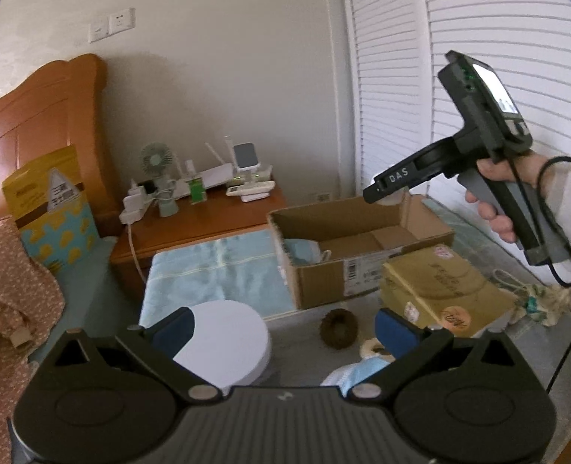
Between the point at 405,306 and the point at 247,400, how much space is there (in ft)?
0.82

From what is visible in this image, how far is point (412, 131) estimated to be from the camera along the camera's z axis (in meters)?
0.63

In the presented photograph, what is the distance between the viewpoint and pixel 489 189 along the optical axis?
0.595 feet

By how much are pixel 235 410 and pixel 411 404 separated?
40 millimetres

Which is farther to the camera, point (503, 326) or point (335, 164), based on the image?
point (335, 164)

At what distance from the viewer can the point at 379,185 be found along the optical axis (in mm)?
231

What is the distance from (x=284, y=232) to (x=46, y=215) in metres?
0.63

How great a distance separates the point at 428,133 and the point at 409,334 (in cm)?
56.2

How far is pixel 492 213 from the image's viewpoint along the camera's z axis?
0.19 metres

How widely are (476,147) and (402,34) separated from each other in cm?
58.3

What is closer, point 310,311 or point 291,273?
point 291,273

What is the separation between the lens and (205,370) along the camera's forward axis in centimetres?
18.9

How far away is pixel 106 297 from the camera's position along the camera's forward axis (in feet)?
1.82

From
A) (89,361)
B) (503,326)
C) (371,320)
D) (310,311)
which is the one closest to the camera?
(89,361)

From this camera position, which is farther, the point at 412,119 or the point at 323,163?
the point at 323,163

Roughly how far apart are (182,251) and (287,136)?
2.154 feet

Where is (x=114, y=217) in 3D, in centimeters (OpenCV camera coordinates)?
(-51.4, -4.7, 72.5)

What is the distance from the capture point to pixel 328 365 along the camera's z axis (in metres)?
0.26

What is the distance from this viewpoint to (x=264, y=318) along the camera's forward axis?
0.32 metres

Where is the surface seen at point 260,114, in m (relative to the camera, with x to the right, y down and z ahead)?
(-0.085, -0.410, 0.909)

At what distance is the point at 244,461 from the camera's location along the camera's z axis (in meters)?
0.04

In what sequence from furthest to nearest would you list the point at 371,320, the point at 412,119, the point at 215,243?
the point at 412,119, the point at 215,243, the point at 371,320

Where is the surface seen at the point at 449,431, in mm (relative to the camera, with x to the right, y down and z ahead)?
(34, 40, 38)
